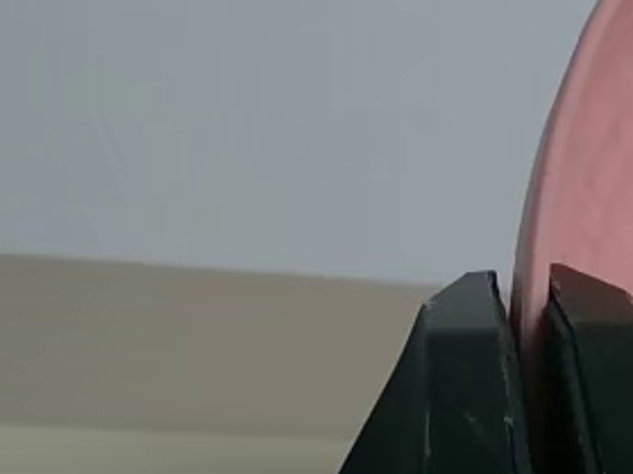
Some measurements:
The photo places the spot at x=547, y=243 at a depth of 88 mm.
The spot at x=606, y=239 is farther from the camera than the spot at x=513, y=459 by 53 mm.
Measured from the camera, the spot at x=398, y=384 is 74 mm away.
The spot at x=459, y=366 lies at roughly 72 mm from the camera.
